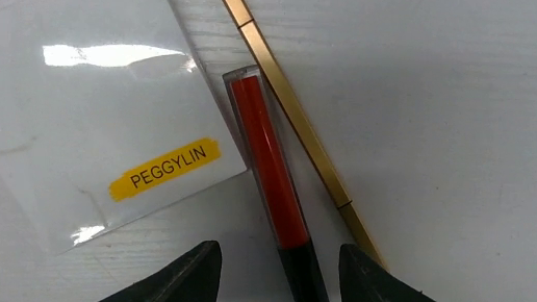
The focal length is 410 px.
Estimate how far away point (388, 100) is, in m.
0.153
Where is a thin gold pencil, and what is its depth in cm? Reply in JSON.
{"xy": [289, 114], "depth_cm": 14.8}
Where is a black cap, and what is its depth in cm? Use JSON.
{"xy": [306, 292], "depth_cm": 15.8}
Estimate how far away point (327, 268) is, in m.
0.168
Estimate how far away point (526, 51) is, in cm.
15.4
